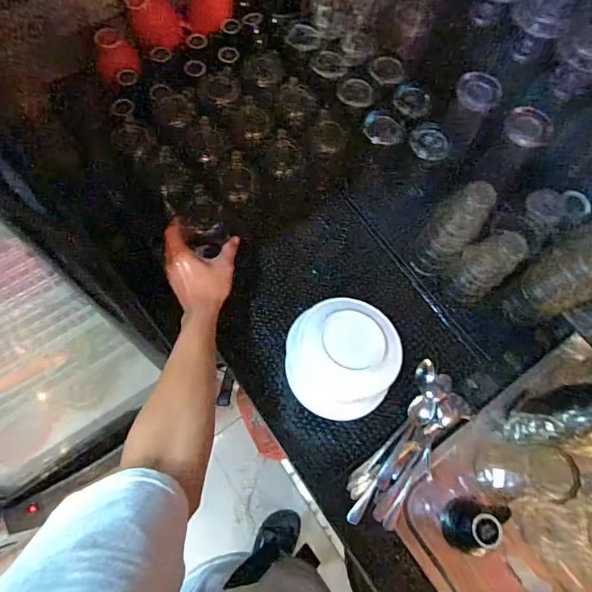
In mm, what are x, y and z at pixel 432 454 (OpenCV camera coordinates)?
(183, 212, 616)

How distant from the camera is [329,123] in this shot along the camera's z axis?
680mm

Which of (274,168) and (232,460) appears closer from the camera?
(274,168)

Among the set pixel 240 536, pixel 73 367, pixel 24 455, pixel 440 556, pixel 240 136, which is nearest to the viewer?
pixel 440 556

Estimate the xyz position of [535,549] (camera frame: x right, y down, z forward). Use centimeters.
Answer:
(30.4, 32.1, 58.8)

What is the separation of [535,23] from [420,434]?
1.864ft

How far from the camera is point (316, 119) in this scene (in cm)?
68.5

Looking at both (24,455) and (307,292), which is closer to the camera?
(307,292)

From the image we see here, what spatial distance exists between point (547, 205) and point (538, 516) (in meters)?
0.413

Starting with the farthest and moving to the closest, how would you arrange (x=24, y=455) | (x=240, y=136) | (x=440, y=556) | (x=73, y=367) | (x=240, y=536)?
1. (x=240, y=536)
2. (x=24, y=455)
3. (x=73, y=367)
4. (x=240, y=136)
5. (x=440, y=556)

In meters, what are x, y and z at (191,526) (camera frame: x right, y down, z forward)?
(-0.314, 0.686, 1.357)

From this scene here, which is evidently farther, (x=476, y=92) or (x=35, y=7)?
(x=35, y=7)

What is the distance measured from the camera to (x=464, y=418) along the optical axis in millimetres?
634

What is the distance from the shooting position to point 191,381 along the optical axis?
1.560 ft

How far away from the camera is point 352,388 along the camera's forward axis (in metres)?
0.613

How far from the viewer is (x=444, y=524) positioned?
23.20 inches

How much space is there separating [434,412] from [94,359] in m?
0.634

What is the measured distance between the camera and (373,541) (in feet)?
1.910

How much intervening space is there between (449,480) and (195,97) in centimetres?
65.6

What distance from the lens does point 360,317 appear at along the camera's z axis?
0.628m

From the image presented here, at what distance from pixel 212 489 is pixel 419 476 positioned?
962 mm

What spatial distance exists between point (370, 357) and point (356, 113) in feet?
1.209

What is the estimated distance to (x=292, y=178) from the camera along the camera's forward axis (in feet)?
2.233
